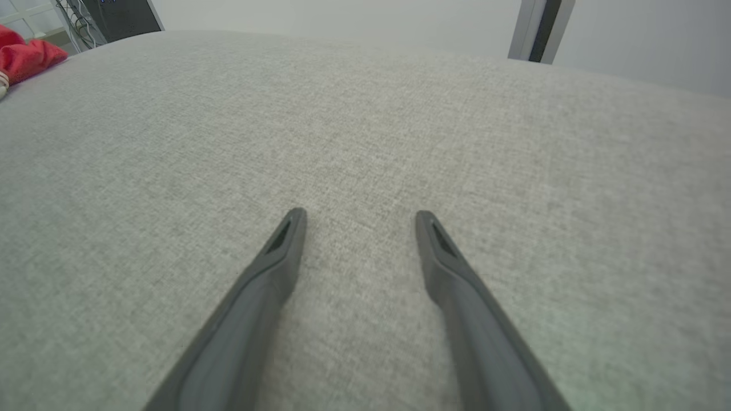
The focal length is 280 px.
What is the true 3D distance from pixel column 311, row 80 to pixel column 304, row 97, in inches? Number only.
1.0

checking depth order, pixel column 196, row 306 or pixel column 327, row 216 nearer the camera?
pixel column 196, row 306

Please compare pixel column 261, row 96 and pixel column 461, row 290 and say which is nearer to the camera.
pixel column 461, row 290

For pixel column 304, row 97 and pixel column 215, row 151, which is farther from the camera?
pixel column 304, row 97

